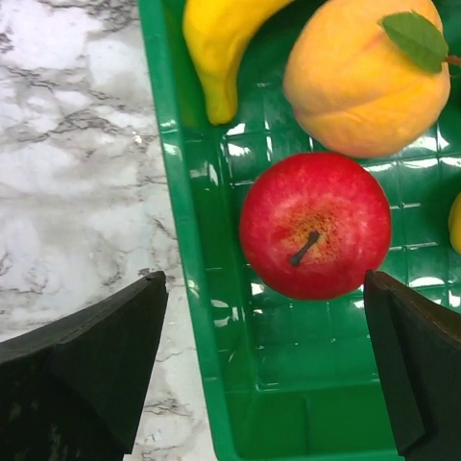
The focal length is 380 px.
<question>With x set to the red apple at <315, 218>'s center column, would img[:, :x] contain the banana at <219, 28>'s center?</question>
<answer>yes</answer>
<question>Suppose something hits the banana at <219, 28> on the side opposite the peach at <356, 91>. Does the banana at <219, 28> move right or left in the image?</question>
<answer>right</answer>
<question>In a y-up frame laid over the photo, is the y component of the offset vector from the banana at <219, 28> toward the red apple at <315, 218> positive or negative?</question>
<answer>negative</answer>
